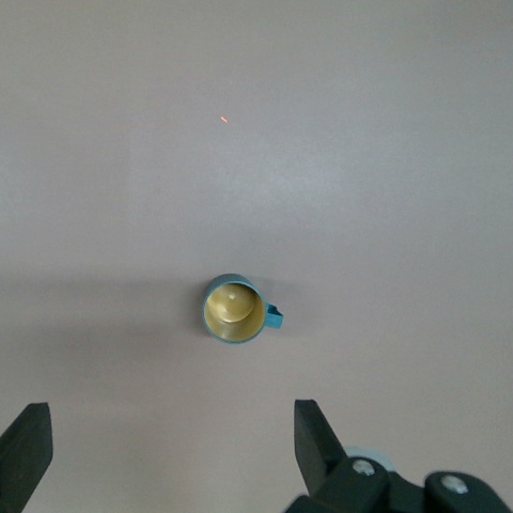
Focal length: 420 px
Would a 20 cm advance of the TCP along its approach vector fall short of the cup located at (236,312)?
yep
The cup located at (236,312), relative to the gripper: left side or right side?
right
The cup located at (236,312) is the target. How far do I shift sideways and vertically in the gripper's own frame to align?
right by 6.8 cm, then down by 7.0 cm
